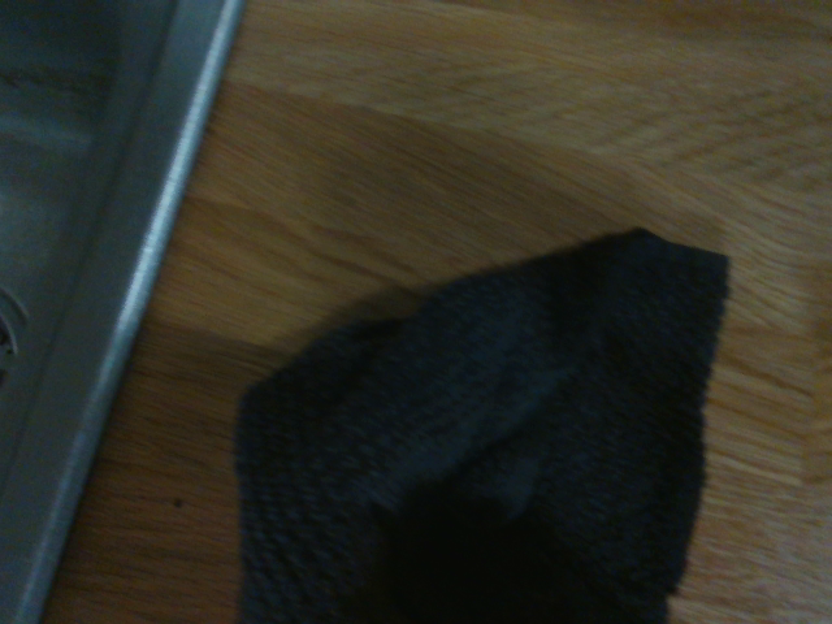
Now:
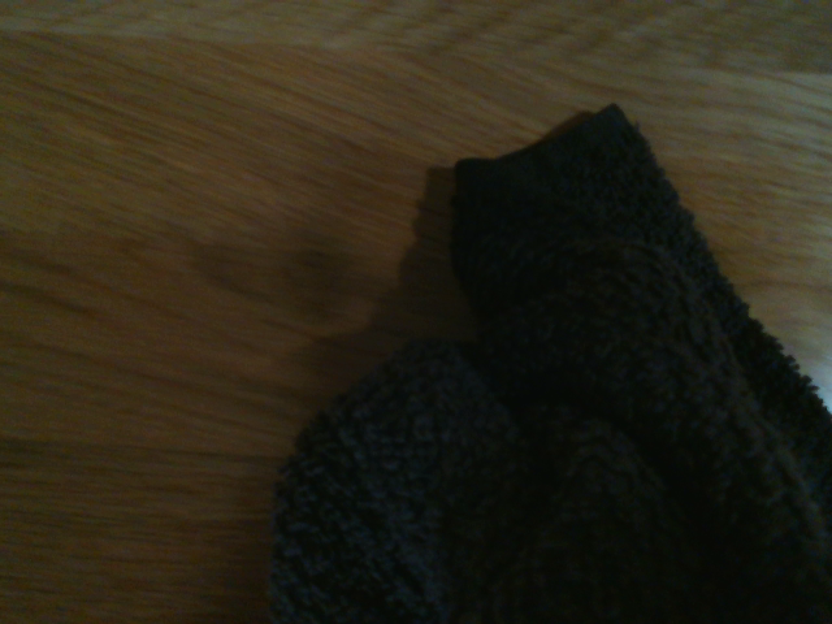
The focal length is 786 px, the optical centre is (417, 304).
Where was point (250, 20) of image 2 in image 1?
[564, 133]
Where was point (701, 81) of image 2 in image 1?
out of view
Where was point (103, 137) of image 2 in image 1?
[453, 191]
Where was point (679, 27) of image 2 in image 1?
out of view
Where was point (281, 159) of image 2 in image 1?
[570, 224]
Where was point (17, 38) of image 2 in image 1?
[408, 120]
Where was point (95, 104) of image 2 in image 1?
[452, 170]
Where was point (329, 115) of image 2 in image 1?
[608, 201]
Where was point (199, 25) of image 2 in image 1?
[529, 131]
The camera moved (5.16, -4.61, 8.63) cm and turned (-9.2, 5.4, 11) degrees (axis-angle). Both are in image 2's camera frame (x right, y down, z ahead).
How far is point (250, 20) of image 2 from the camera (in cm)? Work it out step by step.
In image 1: (564, 133)
Lens distortion: small
With the camera's turn undone = (564, 133) rotated by (9.2, -5.4, -11) degrees = (445, -21)
Parallax in x = 445 − 250 = 195 px
Pixels from centre = 445 − 417 = 28 px
Depth = (focal length × move right − pixels from centre × move ahead) ÷ parallax = (786 × 5.16 − 28 × 8.63) ÷ 195 = (4055.76 − 241.64) ÷ 195 = 3814.12 ÷ 195 = 19.6 cm
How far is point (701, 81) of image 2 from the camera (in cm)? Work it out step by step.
In image 1: out of view, so can't triangulate
Depth by eye ≈ 19.2 cm
